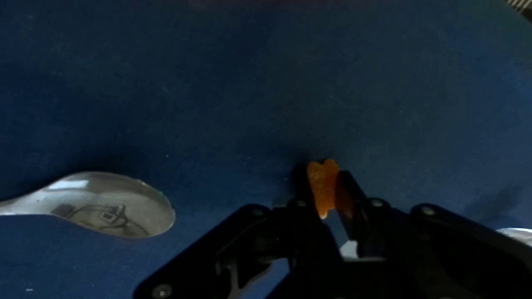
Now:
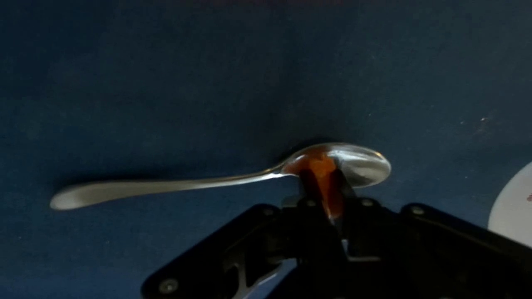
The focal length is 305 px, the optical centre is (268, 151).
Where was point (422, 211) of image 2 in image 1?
on the gripper
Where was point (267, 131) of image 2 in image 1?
[9, 154]
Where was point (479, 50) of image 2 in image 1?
[298, 105]
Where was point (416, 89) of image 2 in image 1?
[224, 135]
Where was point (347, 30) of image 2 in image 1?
[121, 48]
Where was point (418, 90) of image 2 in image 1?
[227, 136]
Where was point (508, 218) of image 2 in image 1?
hidden
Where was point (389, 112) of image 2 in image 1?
[191, 156]
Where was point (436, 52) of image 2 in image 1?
[245, 97]
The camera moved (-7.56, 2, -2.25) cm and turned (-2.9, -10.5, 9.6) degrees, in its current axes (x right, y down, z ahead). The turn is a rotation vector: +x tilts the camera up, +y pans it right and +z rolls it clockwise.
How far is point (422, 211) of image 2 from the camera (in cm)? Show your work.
Same point in image 1: it moves with the camera, so can't triangulate
Depth ≈ 11.8 cm
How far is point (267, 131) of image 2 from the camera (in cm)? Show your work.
Same point in image 1: (9, 154)
Lens distortion: small
Without the rotation = (9, 154) rotated by (2.9, 10.5, -9.6) degrees = (96, 173)
Parallax in x = 96 − 267 = -171 px
Pixels from centre = 96 − 268 = -172 px
Depth = (focal length × move right − pixels from centre × move ahead) ÷ parallax = (305 × (-7.56) − (-172) × (-2.25)) ÷ (-171) = (-2305.8 − 387) ÷ (-171) = -2692.8 ÷ (-171) = 15.7 cm
